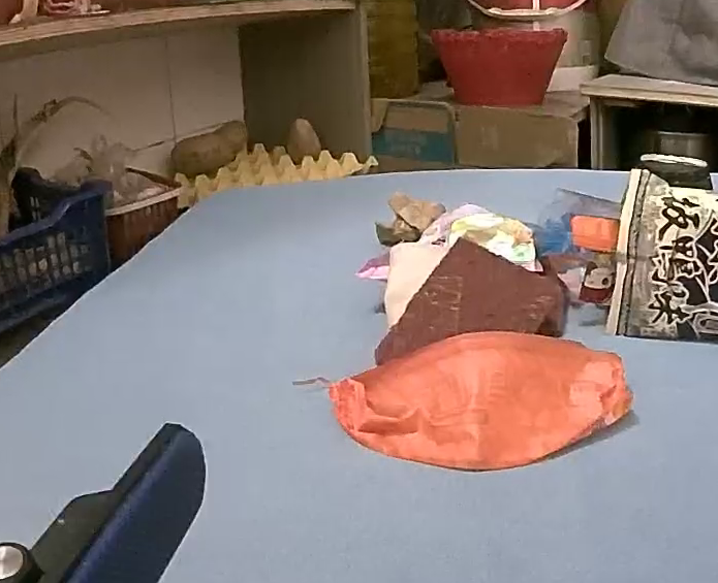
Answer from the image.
Query: quick q: point (236,421) farther from cam than point (531,255)? Reply YES or NO.
Result: NO
Query: Could you check which is nearer to the camera, point (292,192) or point (72,468)? Tell me briefly.
Result: point (72,468)
Query: How far is point (317,303) from where the picture was taken? Tell me briefly.
Result: Close to 43.3 cm.
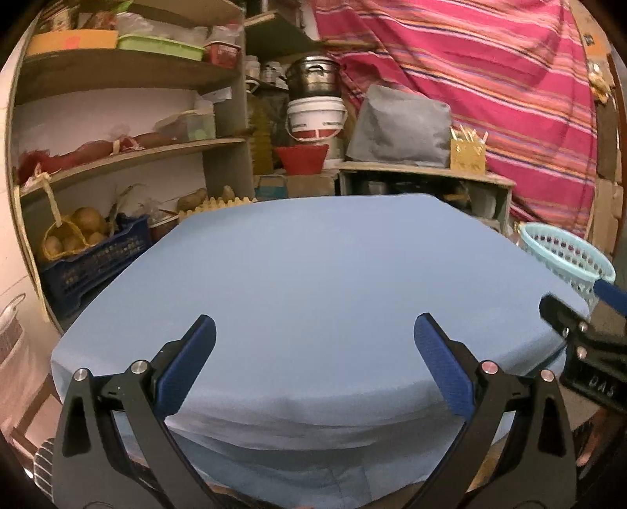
Query: quick q: point (200,423) farther from cam than point (129,335)? Reply YES or NO.
Result: NO
Query: Could you check which is nearer to the camera, point (303,95) or point (336,390)? Tell me briefly.
Result: point (336,390)
Query: How far is point (191,363) from where the picture was taken? Tell me briefly.
Result: Close to 8.1 cm.
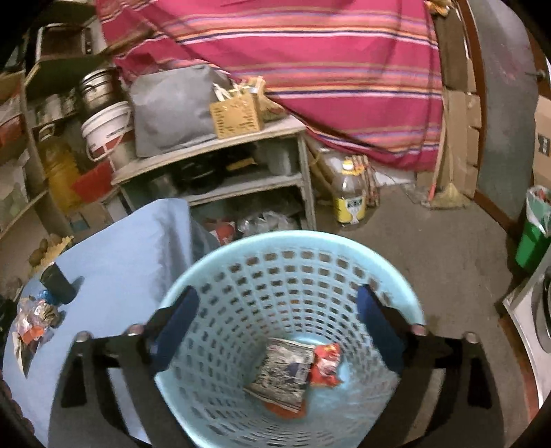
Query: quick q: point (234,138) farther from cam than point (323,297)? Reply YES or NO.
Result: YES
Query: Could you check which is nearer to the camera, point (159,288) or point (212,142)? Tell me briefly.
Result: point (159,288)
Query: How far is point (289,388) from where the picture was taken? Tell me briefly.
Result: Close to 25.5 cm.
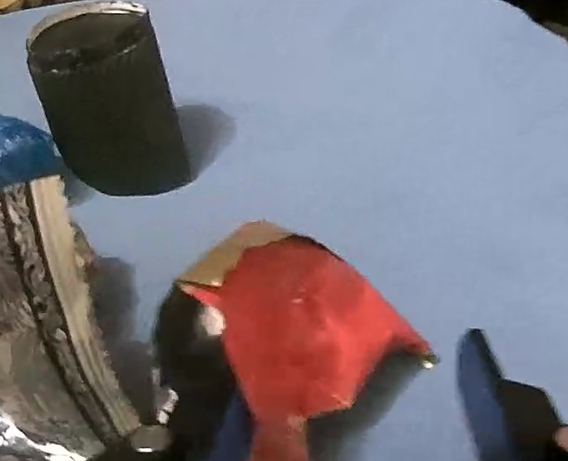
Query: quick q: point (235,90) farther from cam than point (546,272)? Reply YES or NO.
Result: YES
Query: Could you check which is nearer to the camera, point (200,352) or point (106,56)? Tell me briefly.
Result: point (200,352)
Query: How far is point (458,26) from where the picture was taken? Tell me briefly.
Result: Close to 34.0 cm.
